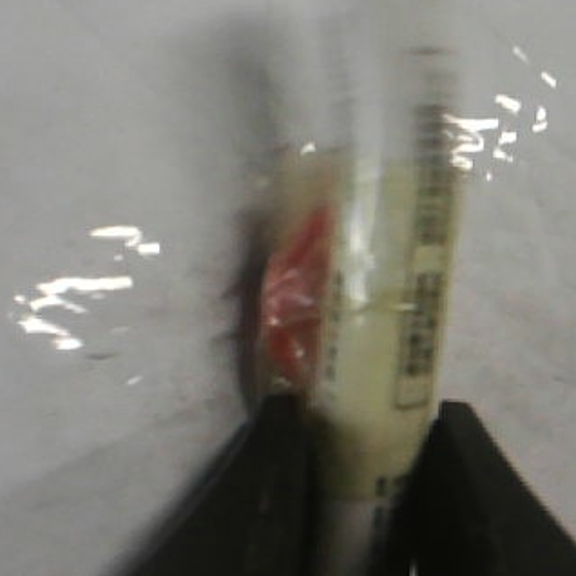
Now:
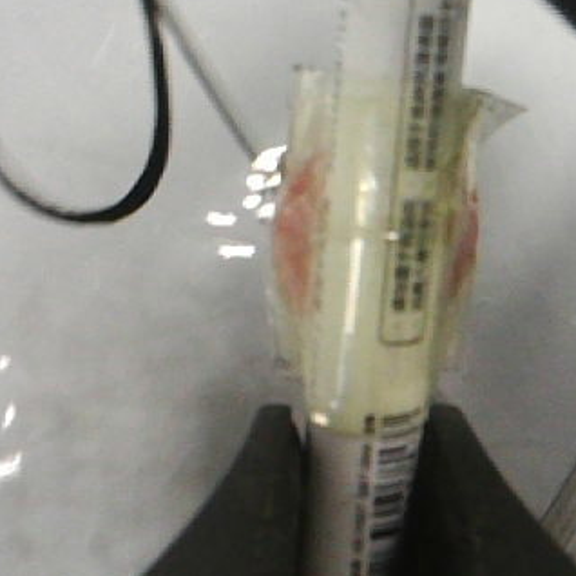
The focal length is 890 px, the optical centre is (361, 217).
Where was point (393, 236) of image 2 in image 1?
moved
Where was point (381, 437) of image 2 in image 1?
moved
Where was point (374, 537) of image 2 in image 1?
moved
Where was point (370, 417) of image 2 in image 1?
moved
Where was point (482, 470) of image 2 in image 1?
on the gripper
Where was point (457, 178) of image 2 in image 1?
moved
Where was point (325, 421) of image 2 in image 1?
moved
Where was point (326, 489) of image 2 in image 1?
moved
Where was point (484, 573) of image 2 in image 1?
on the gripper
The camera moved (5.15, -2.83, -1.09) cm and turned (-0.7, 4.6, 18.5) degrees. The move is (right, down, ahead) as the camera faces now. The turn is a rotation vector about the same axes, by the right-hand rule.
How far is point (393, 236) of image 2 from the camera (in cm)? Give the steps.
Same point in image 1: it moved, so can't triangulate
Estimated depth: about 10.1 cm
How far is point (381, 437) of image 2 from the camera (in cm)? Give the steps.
Same point in image 1: it moved, so can't triangulate
Estimated depth: about 10.5 cm
